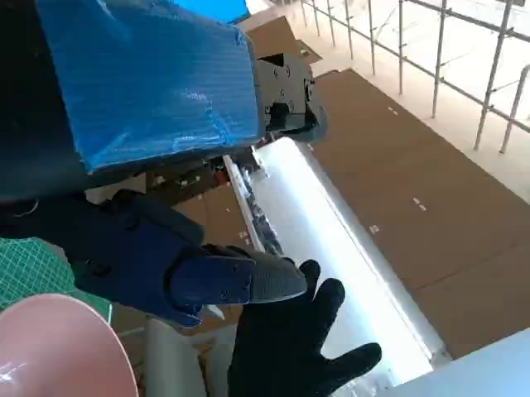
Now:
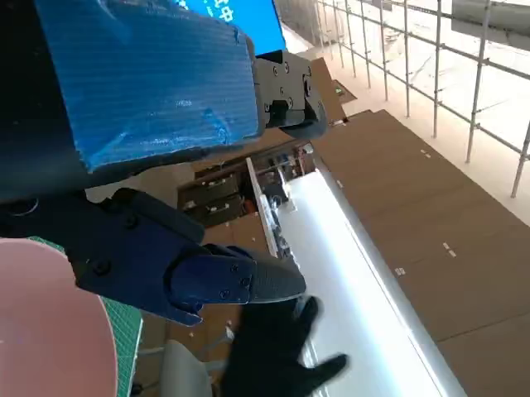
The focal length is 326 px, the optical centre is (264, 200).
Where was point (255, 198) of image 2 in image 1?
[226, 169]
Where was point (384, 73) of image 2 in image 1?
[348, 30]
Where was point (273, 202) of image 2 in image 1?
[245, 171]
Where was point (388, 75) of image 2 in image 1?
[353, 32]
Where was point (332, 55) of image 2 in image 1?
[294, 13]
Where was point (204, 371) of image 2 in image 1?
[189, 345]
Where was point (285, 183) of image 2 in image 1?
[255, 150]
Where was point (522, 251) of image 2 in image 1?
[486, 200]
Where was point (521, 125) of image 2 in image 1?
[482, 76]
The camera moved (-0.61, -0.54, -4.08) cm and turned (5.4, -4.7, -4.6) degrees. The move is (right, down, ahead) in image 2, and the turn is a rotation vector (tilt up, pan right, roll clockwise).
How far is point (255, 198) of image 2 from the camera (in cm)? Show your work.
In image 1: (226, 169)
Lens distortion: small
Corrected for the turn = (226, 169) rotated by (-5.4, 4.7, 4.6) degrees = (254, 198)
Disparity in x = 254 − 255 = -1 px, too small to triangulate
Estimated depth ≈ 290.1 cm
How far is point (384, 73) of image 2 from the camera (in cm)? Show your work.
In image 1: (348, 30)
Lens distortion: small
Corrected for the turn = (348, 30) rotated by (-5.4, 4.7, 4.6) degrees = (385, 72)
Disparity in x = 385 − 384 = 1 px, too small to triangulate
Estimated depth ≈ 413.3 cm
